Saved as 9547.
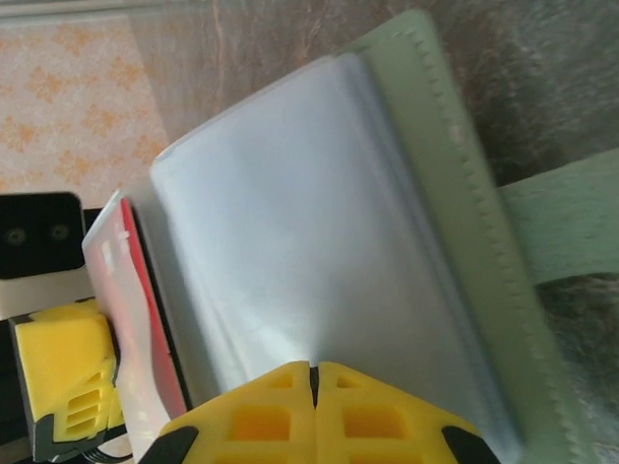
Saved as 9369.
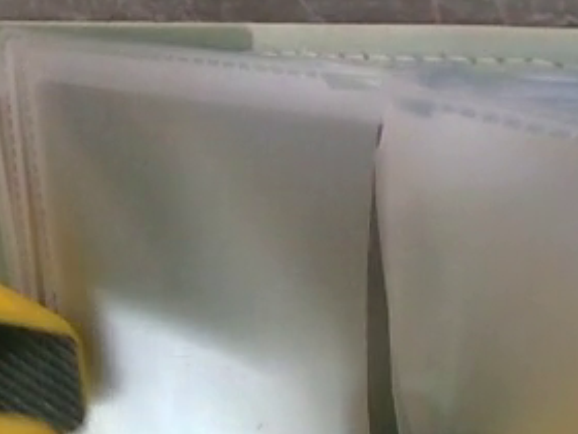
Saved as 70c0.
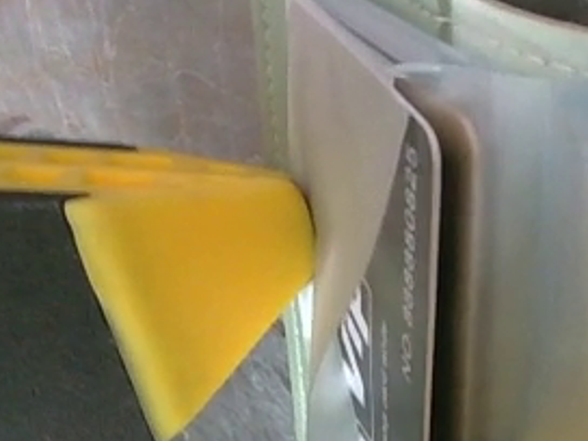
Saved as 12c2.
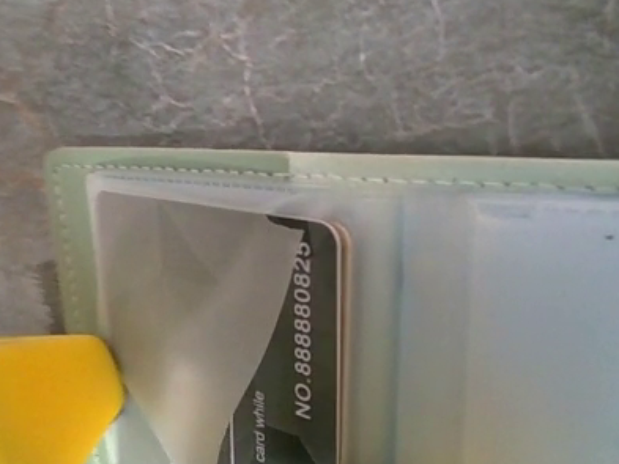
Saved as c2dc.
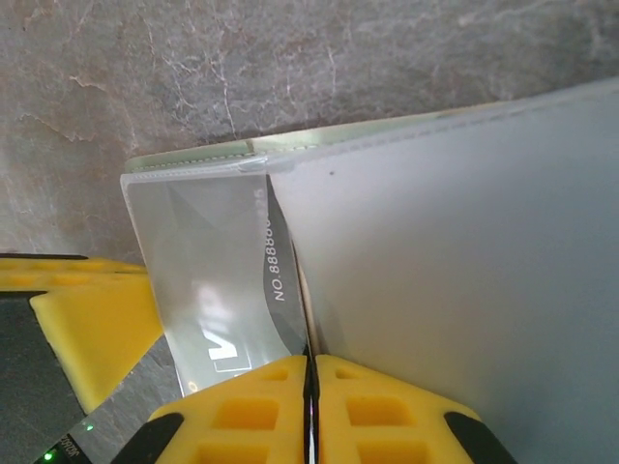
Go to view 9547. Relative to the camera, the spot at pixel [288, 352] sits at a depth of 10 cm.
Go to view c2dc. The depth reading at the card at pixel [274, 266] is 9 cm.
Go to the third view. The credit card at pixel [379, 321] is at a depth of 11 cm.
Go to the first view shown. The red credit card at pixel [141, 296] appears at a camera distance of 12 cm.
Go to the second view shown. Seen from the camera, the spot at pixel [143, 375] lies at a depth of 12 cm.
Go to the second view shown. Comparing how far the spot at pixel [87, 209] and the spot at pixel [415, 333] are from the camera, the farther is the spot at pixel [87, 209].
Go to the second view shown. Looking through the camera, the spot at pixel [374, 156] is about 9 cm away.
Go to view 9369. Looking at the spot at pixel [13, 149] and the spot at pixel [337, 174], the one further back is the spot at pixel [13, 149].
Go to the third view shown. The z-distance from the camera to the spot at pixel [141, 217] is 11 cm.
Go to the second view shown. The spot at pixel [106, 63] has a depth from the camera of 11 cm.
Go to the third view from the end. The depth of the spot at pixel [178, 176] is 13 cm.
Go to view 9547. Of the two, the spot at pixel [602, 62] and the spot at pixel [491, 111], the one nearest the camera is the spot at pixel [602, 62].
